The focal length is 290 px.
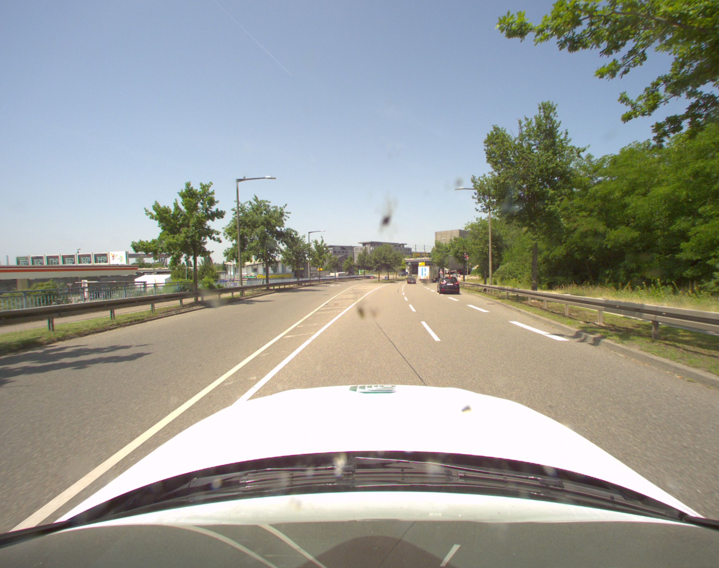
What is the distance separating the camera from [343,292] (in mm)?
29025

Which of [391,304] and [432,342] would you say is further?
[391,304]

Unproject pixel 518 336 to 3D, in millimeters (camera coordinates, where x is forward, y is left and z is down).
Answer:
(7175, -4013, 1298)

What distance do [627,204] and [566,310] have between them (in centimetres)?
1319

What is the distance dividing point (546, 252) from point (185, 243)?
23700 millimetres

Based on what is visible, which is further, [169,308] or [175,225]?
[175,225]

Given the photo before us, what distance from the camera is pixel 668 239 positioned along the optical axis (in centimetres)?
1515

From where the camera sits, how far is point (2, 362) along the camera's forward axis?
18.3 ft

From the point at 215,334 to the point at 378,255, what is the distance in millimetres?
56751

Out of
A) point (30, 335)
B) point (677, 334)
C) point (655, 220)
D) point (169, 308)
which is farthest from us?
point (655, 220)

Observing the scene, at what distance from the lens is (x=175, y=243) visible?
1390cm

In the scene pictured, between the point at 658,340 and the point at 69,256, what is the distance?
37.1m

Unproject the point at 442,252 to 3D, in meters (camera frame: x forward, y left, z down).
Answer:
(49.77, -14.47, -5.48)

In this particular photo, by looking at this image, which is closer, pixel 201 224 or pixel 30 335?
pixel 30 335

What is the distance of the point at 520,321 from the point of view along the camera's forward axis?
31.5 feet

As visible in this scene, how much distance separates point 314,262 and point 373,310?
134 ft

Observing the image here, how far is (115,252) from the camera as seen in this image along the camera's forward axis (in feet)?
79.6

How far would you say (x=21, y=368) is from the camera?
521cm

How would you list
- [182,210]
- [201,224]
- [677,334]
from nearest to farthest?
[677,334], [182,210], [201,224]

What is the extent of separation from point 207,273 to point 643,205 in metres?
60.8

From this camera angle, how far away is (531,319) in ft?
32.7

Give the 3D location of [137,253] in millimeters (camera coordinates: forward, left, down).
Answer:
(13085, 9869, -1353)

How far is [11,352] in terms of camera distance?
248 inches
